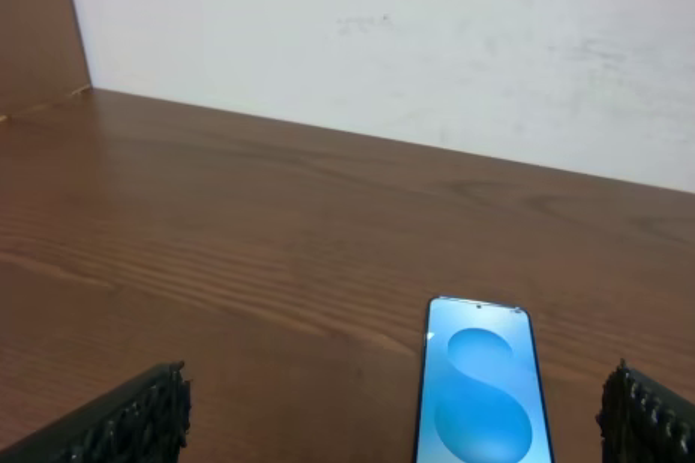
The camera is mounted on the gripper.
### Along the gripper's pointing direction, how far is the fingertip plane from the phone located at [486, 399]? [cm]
Roughly 14.1 cm

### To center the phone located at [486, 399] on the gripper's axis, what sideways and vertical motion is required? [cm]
Right 5.2 cm, down 14.9 cm

